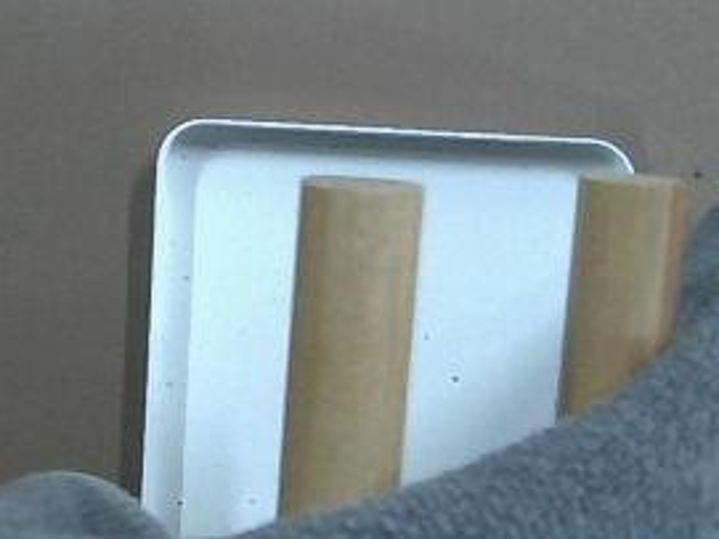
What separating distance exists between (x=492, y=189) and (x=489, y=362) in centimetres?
4.0

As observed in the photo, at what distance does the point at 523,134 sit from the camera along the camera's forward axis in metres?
0.283

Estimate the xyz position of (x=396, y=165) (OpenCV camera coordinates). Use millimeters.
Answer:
(8, -23, 280)

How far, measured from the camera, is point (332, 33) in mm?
277

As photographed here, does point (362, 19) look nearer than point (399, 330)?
No

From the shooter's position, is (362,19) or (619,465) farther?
(362,19)

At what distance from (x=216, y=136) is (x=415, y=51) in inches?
1.92

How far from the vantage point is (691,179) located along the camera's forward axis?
28.7 cm

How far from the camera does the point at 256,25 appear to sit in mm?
275

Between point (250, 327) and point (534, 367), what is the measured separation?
66 mm

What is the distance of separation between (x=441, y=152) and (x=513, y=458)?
13.4 cm

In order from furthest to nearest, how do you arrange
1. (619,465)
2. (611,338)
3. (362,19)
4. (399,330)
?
(362,19), (399,330), (611,338), (619,465)

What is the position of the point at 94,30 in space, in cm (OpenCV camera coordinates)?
(-6.0, -5.4, 27.3)

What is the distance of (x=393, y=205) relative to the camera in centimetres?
23.0

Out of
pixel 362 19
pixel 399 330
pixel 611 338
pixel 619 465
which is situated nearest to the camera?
pixel 619 465

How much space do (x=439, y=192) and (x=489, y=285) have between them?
24 millimetres

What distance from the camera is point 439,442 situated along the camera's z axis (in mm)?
289

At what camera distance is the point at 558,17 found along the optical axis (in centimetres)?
28.0

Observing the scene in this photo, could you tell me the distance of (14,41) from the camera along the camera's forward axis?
27.2 cm

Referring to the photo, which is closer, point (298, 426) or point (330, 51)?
point (298, 426)

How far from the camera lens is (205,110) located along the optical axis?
0.277 m

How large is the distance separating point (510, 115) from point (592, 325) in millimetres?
103

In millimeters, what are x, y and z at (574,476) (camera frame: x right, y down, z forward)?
(26, 25, 155)
